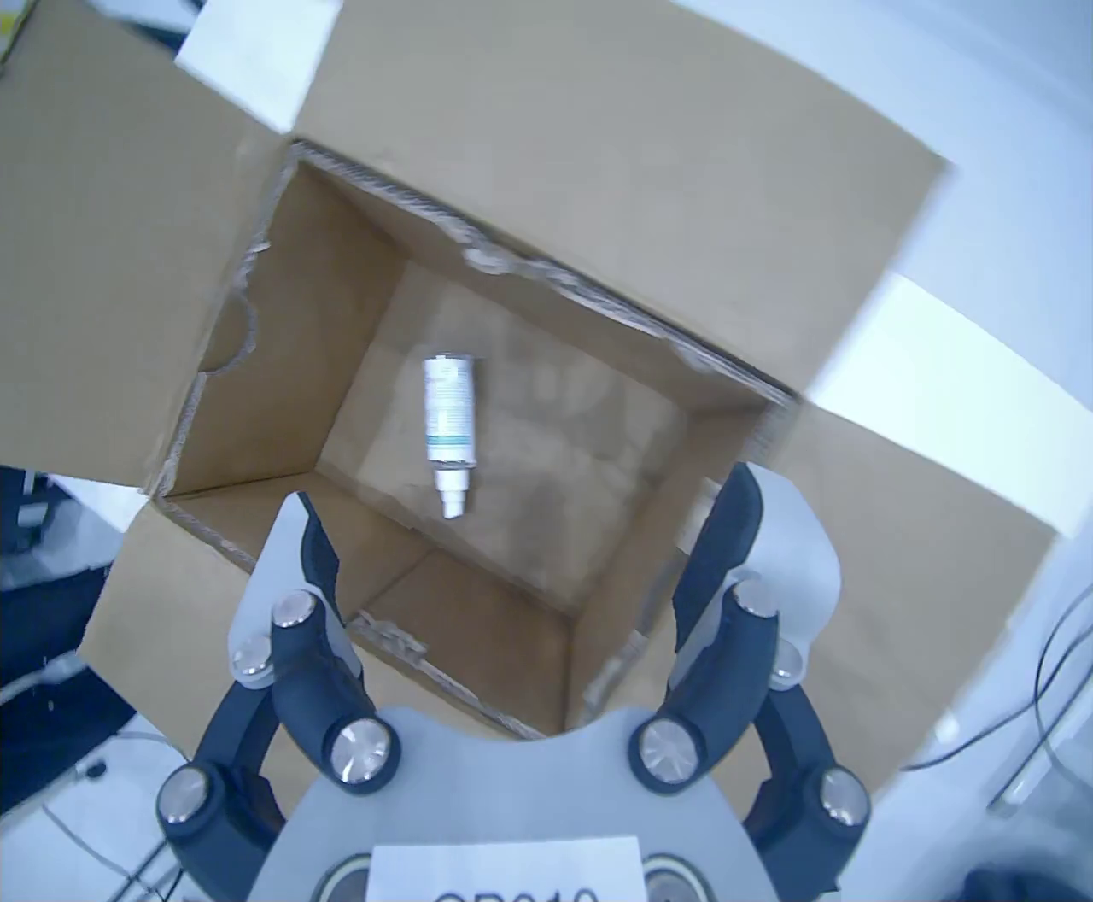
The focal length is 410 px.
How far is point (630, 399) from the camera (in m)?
0.353
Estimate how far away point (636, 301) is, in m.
0.199
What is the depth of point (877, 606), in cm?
18.8
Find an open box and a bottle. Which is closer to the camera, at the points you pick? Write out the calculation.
Open box: at (597, 127), depth ≈ 18.7 cm
Bottle: at (447, 419), depth ≈ 33.3 cm
Depths: 18.7 < 33.3
Closer to the camera: open box
